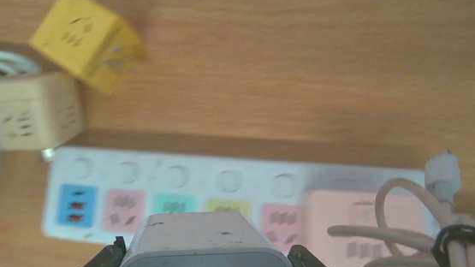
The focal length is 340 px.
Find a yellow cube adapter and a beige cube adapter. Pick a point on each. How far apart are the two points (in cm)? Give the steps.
Yellow cube adapter: at (84, 38), depth ≈ 26.9 cm
Beige cube adapter: at (35, 109), depth ≈ 26.2 cm
Gap in the image plane ≈ 6.8 cm
Depth gap = 26.9 − 26.2 = 0.7 cm
Total distance = √(gap in the image plane² + depth gap²) = √(6.8² + 0.7²) = 6.8 cm
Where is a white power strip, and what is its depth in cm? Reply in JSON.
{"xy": [103, 192], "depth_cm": 27.7}
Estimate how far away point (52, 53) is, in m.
0.273
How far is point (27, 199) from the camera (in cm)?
32.3
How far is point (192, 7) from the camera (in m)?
0.319
